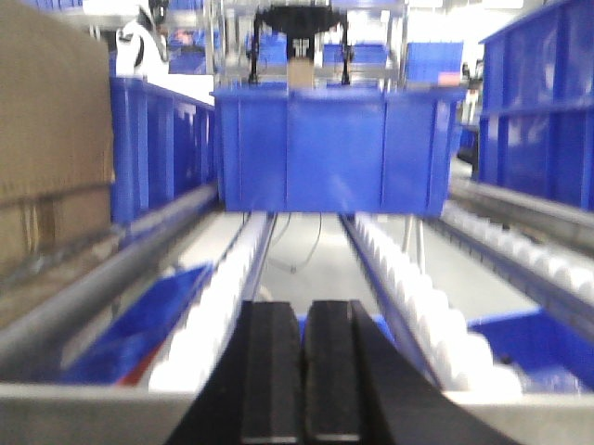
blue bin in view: Yes.
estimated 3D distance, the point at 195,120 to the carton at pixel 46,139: 17.6 in.
